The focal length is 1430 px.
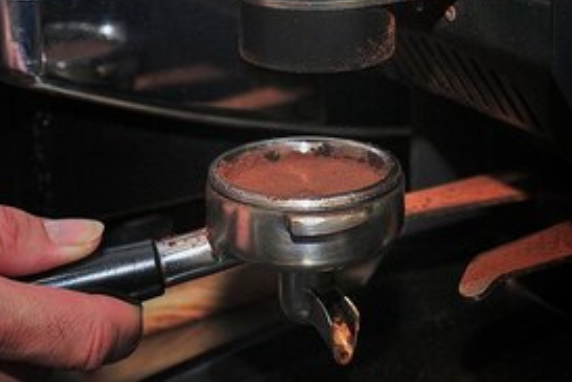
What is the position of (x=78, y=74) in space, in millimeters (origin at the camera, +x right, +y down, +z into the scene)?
(-135, -76, 928)

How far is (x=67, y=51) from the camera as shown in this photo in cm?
92

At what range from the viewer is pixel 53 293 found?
0.73 metres

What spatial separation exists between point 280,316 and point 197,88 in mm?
169

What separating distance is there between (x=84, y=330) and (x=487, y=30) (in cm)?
26

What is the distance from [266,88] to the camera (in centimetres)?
99

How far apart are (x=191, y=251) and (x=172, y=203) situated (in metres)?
0.29

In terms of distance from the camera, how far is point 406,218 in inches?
30.0

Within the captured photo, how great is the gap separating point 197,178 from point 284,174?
302mm

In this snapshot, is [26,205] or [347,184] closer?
[347,184]

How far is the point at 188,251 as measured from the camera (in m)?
0.73

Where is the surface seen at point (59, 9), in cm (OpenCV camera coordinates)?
(-14, -12, 91)

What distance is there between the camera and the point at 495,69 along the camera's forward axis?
2.44 ft

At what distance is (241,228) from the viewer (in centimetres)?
68

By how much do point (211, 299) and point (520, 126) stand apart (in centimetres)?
34

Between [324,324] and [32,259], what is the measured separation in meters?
0.16

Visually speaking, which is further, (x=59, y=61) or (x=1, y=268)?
(x=59, y=61)

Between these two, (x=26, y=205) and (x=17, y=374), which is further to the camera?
(x=26, y=205)

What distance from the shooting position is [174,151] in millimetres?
1003

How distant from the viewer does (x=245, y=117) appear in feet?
3.24

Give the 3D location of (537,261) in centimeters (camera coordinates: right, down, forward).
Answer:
(13, 4, 75)
